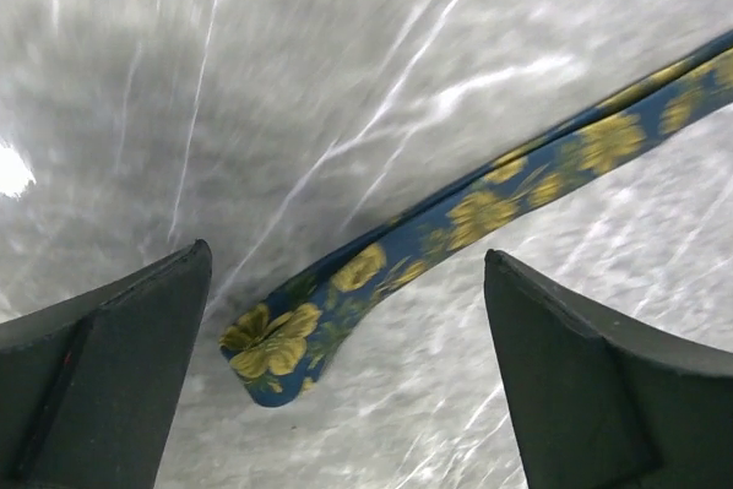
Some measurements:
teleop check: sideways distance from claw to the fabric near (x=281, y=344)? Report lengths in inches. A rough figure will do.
left 1 inch

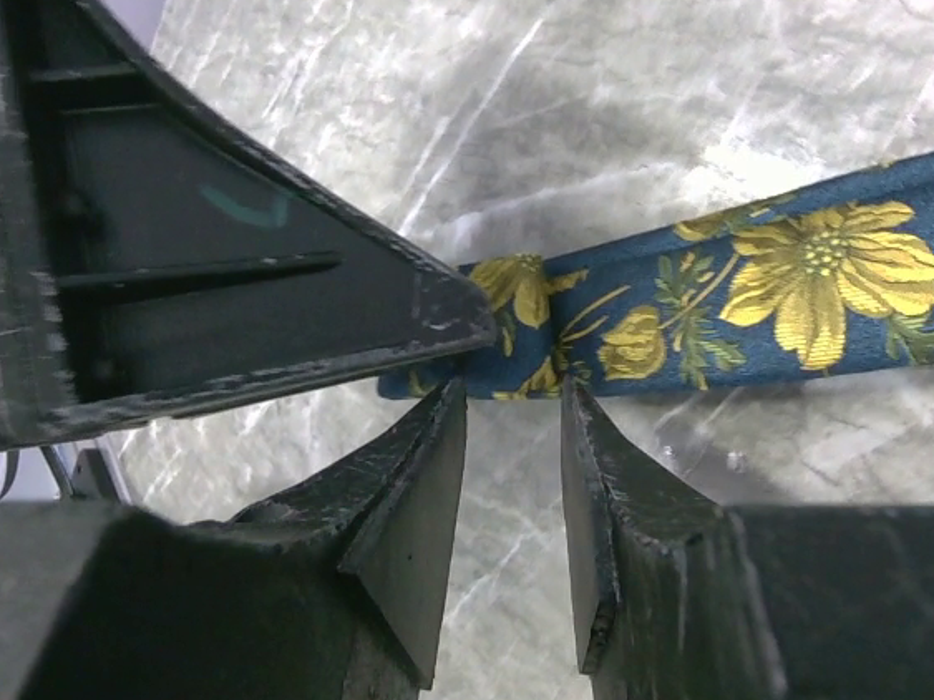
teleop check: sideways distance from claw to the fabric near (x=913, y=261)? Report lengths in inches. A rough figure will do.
right 3 inches

